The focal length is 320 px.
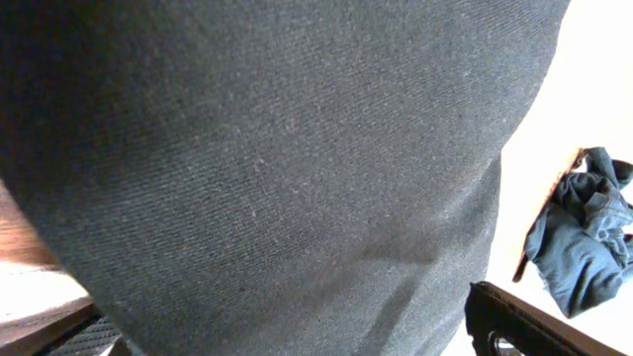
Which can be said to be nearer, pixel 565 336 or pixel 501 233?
pixel 565 336

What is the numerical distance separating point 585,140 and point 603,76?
4.97 inches

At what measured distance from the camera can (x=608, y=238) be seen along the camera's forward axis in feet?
1.566

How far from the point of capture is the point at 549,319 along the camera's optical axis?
0.069 m

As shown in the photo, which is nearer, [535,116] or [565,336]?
[565,336]

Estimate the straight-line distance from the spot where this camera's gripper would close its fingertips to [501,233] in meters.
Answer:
0.350

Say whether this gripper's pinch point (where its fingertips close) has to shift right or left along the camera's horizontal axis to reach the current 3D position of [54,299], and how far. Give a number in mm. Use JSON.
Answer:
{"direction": "left", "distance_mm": 63}

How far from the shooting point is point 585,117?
462 mm

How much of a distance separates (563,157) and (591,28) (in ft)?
0.658

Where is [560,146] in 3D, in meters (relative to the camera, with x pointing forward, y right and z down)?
(0.420, 0.320, -0.042)

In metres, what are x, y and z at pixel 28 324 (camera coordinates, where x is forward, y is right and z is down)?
(0.076, -0.069, 0.035)

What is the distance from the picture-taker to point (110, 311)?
7.2 cm

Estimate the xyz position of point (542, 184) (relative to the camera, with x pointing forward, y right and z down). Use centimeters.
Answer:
(42.8, 30.2, 0.8)

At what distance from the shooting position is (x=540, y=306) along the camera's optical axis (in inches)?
22.99

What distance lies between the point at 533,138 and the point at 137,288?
0.362 meters

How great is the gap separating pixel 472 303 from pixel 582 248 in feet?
1.704

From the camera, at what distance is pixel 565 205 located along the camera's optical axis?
1.639 ft

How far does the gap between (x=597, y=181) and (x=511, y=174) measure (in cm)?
30.0

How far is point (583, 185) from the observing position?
0.494 meters

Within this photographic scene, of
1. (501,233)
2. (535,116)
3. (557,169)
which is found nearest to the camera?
(535,116)

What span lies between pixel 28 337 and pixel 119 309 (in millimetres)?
17

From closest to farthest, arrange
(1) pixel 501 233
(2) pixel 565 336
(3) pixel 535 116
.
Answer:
(2) pixel 565 336 → (3) pixel 535 116 → (1) pixel 501 233

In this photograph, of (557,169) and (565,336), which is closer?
(565,336)

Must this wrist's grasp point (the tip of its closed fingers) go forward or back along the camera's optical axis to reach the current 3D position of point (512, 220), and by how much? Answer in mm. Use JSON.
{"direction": "forward", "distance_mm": 290}

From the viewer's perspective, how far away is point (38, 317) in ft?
0.250

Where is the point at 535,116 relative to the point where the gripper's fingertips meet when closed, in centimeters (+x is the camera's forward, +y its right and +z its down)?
(20.3, 20.5, -9.2)

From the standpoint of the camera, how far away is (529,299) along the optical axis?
57.9 centimetres
